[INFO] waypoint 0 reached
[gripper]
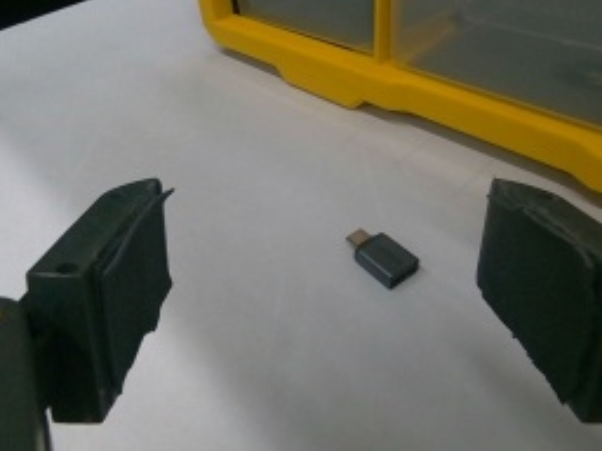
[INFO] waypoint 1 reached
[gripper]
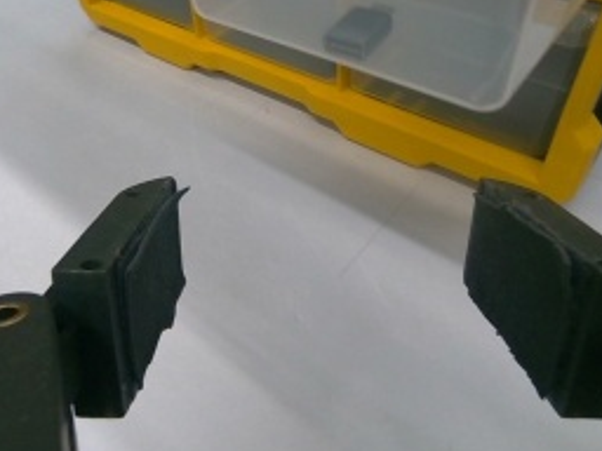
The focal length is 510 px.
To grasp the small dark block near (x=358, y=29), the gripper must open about 0.018 m.
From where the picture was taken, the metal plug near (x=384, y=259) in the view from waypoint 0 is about 0.177 m away.
